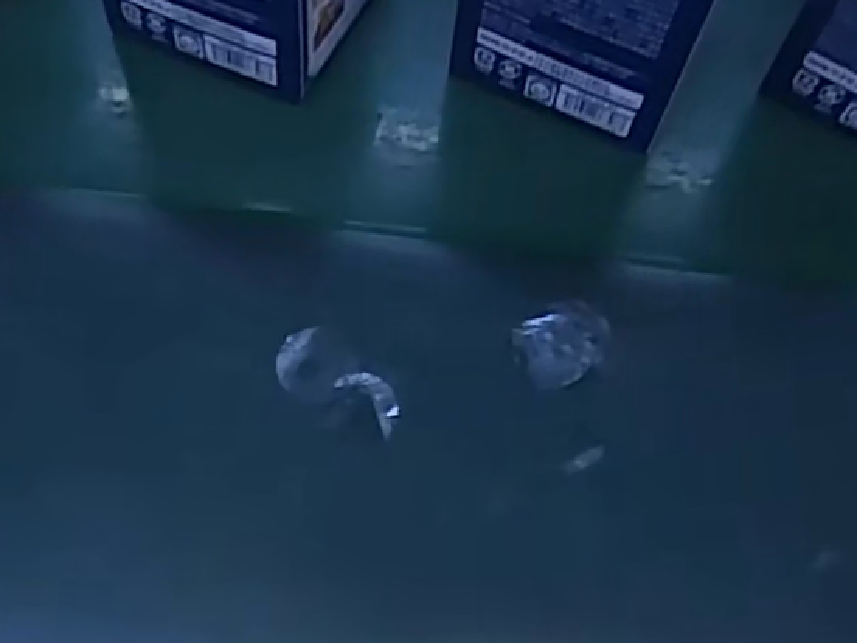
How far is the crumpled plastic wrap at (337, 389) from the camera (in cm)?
29.4
